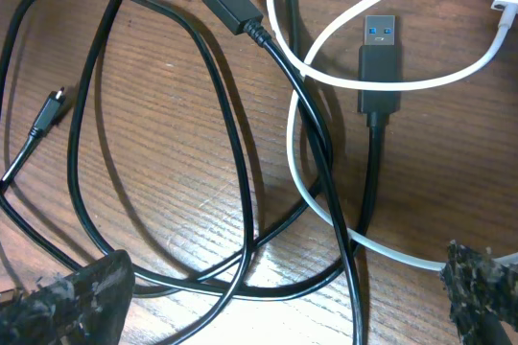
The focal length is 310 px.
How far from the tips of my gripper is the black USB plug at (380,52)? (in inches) around 4 inches
